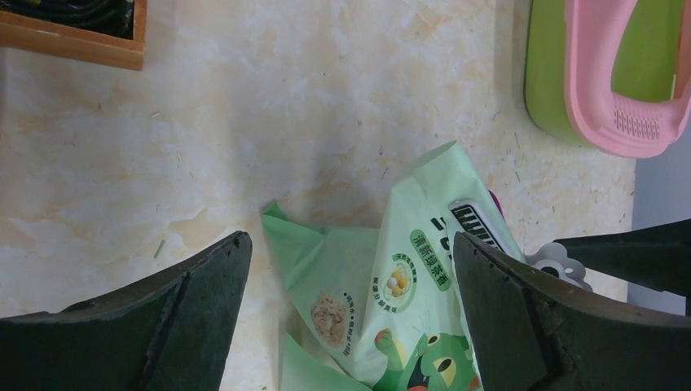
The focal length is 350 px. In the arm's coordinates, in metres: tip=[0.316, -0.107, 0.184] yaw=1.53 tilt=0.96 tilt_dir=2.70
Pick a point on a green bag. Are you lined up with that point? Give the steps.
Green bag: at (370, 280)
Where the gripper would land, going straight down: (252, 215)
Error right in the image ≈ 0.054 m
Error up in the image ≈ -0.039 m
Image right, in the arm's axes = (cos(yaw), sin(yaw)) = (cos(1.53), sin(1.53)) = (0.041, 0.999)
Image up, in the arm's axes = (-sin(yaw), cos(yaw)) = (-0.999, 0.041)
Move = error right * image right + error up * image up = 0.054 * (0.041, 0.999) + (-0.039) * (-0.999, 0.041) = (0.041, 0.052) m
Target = tip + move = (0.316, -0.107) + (0.041, 0.052) = (0.357, -0.055) m
Length of the move = sqrt(0.041^2 + 0.052^2) = 0.066 m
Lined up (within 0.02 m)? 0.066 >= 0.02, so no
